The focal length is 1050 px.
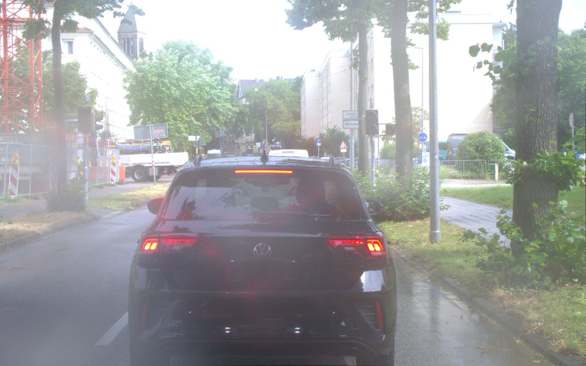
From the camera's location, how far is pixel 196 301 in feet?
20.9

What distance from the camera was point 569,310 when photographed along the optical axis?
32.4 ft

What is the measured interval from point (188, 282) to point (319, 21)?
31.8 m

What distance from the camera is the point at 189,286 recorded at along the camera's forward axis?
20.6 feet

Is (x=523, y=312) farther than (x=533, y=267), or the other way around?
(x=533, y=267)

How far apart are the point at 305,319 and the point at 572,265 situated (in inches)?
217

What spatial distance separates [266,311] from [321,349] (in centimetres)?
40

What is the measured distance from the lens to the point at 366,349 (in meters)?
6.41

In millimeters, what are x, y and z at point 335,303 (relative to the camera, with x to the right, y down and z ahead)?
(274, 757, 6383)

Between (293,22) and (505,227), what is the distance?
2680cm

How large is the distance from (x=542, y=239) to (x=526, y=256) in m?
0.28

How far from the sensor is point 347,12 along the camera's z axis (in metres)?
36.4

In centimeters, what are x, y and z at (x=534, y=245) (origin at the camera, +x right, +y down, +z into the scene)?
(259, 70, 1113)

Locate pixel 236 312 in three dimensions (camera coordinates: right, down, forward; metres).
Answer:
(-0.33, 0.79, 6.26)

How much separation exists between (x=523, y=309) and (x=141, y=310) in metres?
4.93

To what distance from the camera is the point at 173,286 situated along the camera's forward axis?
6.37 meters

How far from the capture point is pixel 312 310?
249 inches

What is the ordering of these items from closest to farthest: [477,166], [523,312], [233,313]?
[233,313]
[523,312]
[477,166]

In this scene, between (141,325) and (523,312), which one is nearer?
(141,325)

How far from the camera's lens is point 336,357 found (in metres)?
6.40

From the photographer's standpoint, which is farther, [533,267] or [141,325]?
[533,267]

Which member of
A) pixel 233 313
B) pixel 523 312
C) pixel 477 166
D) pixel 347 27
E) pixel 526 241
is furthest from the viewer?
pixel 477 166

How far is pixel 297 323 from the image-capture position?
6.27 metres
